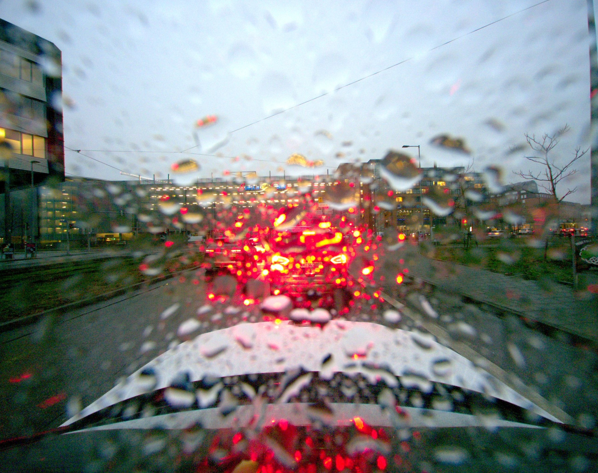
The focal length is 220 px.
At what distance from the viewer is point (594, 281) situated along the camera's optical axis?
5.00 meters

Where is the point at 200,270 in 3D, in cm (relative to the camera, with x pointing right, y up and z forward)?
(-473, -161, 1028)

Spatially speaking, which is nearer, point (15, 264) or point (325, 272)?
point (325, 272)

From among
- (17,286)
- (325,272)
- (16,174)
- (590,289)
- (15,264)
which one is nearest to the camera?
(325,272)

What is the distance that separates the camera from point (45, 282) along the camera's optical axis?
301 inches

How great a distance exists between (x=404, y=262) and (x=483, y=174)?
10.1 meters

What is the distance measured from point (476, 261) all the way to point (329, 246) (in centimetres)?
827

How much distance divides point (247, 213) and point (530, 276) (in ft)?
78.5

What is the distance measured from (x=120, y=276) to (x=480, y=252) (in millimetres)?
18455

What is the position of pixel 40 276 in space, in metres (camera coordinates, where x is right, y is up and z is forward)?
(-10.95, -1.69, 9.35)

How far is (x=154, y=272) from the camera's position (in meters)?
9.29

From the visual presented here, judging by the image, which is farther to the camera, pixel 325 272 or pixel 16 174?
pixel 16 174

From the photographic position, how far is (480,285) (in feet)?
19.6

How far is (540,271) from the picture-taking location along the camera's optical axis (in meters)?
7.08

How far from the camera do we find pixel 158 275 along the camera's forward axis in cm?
858

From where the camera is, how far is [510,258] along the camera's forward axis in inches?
392

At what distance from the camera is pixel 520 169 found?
9326 millimetres

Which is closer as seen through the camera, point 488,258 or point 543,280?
point 543,280

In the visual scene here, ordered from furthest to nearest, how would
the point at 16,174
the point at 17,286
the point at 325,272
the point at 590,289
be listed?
the point at 16,174 > the point at 17,286 > the point at 590,289 > the point at 325,272

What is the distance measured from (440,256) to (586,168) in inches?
281

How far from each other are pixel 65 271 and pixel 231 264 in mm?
8136

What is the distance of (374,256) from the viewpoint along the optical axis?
13.8 m

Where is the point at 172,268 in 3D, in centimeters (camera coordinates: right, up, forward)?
(-615, -153, 1050)
